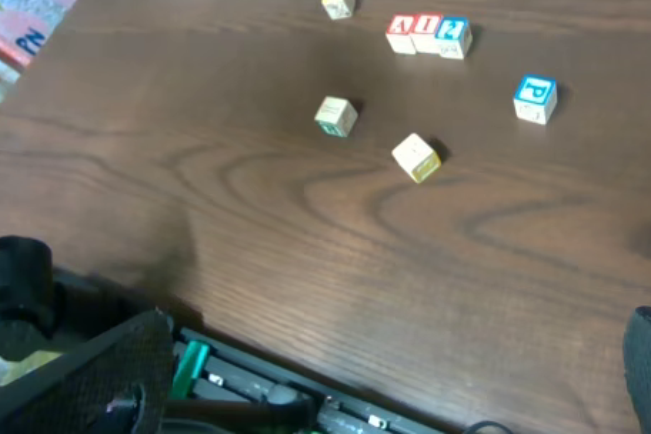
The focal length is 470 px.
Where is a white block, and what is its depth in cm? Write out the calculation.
Pixel: (336, 114)
Edge pixels: (320, 108), (353, 125)
Apparent size = sqrt((353 - 320)^2 + (125 - 108)^2) = 37 px
Physical size: about 4.0 cm
Distance = focal length * physical size / apparent size = 470 * 4.0 / 37 = 50.8 cm
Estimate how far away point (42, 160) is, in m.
0.697
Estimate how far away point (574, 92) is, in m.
0.441
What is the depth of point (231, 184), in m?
0.537
